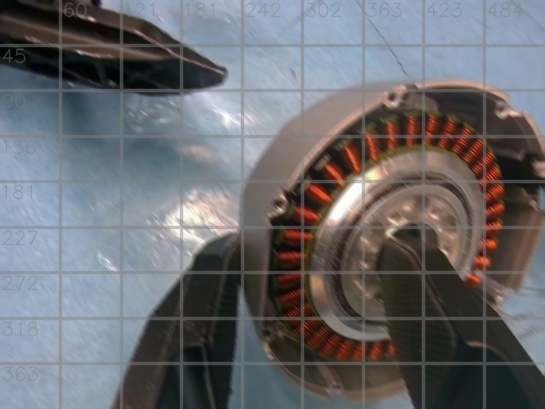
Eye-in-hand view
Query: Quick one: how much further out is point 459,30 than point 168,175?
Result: 3.5 cm.
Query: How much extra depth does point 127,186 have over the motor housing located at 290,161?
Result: 7.2 cm.
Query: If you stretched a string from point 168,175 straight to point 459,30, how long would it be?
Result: 18.2 cm.
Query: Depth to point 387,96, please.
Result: 8.1 cm.
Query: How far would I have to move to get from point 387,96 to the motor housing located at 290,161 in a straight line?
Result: 2.8 cm.
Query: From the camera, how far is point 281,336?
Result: 9.9 cm.
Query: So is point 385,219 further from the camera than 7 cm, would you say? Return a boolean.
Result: True
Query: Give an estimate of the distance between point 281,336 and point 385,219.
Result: 4.5 cm.
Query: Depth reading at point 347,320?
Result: 9.7 cm.
